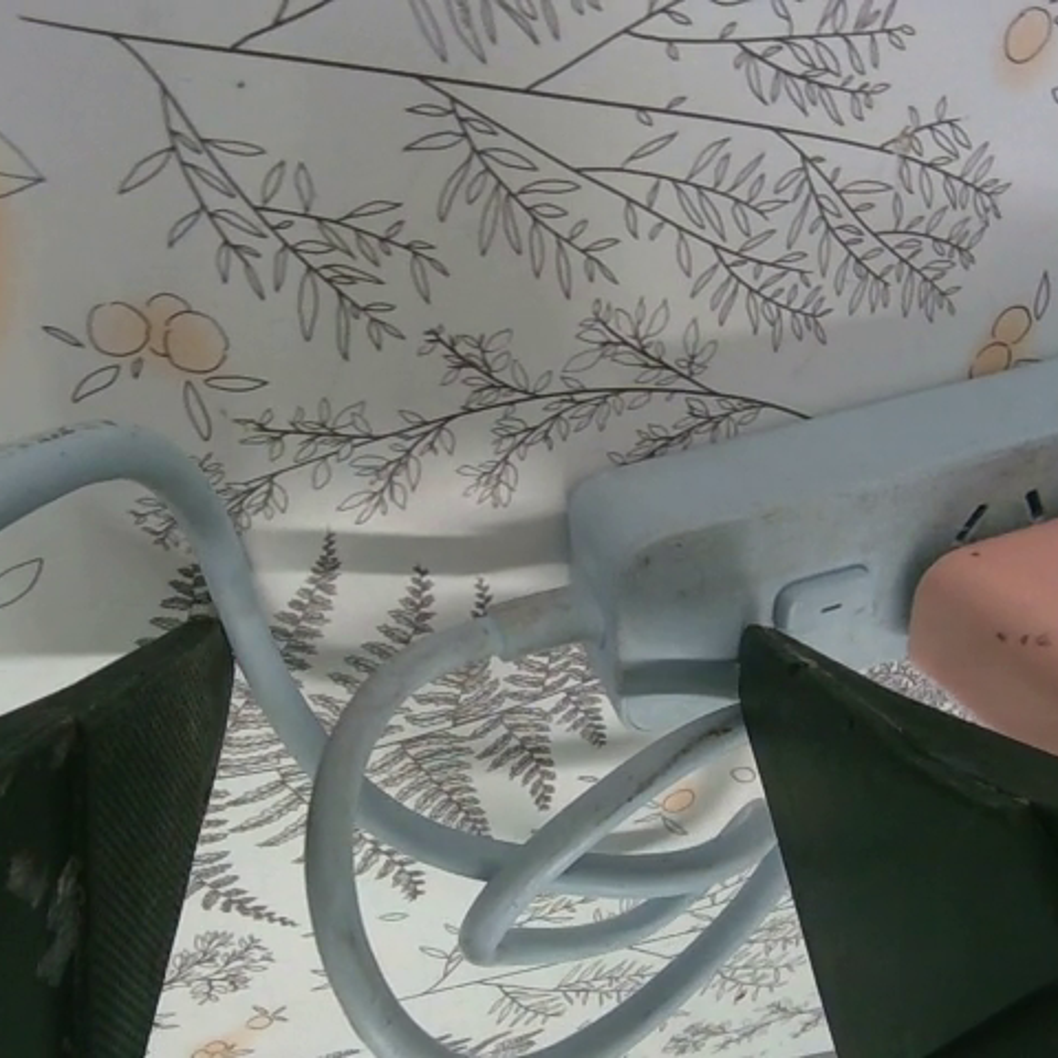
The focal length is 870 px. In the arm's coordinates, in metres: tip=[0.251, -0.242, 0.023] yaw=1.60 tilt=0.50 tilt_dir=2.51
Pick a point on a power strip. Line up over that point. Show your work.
Power strip: pixel (807, 527)
Where the gripper would land: (481, 639)
Error right in the image ≈ 0.052 m
Error up in the image ≈ 0.021 m
Image right, in the arm's axes = (cos(yaw), sin(yaw)) = (cos(1.60), sin(1.60)) = (-0.029, 1.000)
Image up, in the arm's axes = (-sin(yaw), cos(yaw)) = (-1.000, -0.029)
Move = error right × image right + error up × image up = 0.052 × (-0.029, 1.000) + 0.021 × (-1.000, -0.029) = (-0.023, 0.051) m
Target = tip + move = (0.251, -0.242) + (-0.023, 0.051) = (0.228, -0.191) m
Length of the move = √((-0.023)² + 0.051²) = 0.056 m
Lined up to begin with (within 0.02 m)? 0.056 ≥ 0.02, so no
